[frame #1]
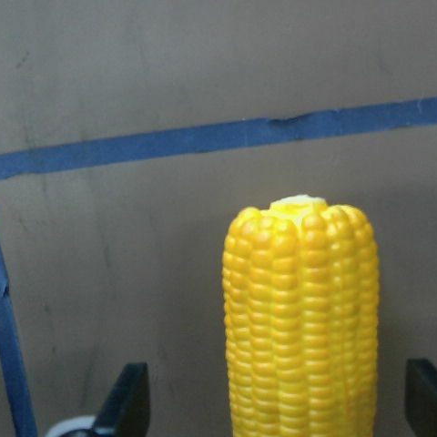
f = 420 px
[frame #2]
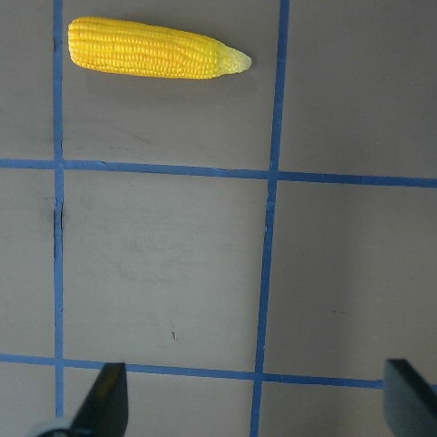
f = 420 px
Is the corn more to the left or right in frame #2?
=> left
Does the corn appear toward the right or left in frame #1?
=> right
